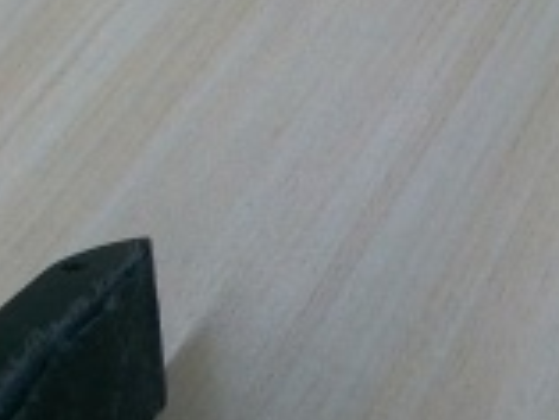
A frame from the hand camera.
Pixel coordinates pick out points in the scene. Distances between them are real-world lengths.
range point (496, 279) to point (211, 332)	4.1 centimeters
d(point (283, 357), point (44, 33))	7.3 centimeters
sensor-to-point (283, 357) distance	10.7 centimeters
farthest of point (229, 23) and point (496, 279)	point (229, 23)
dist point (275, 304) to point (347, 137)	3.0 centimeters
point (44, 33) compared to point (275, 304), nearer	point (275, 304)
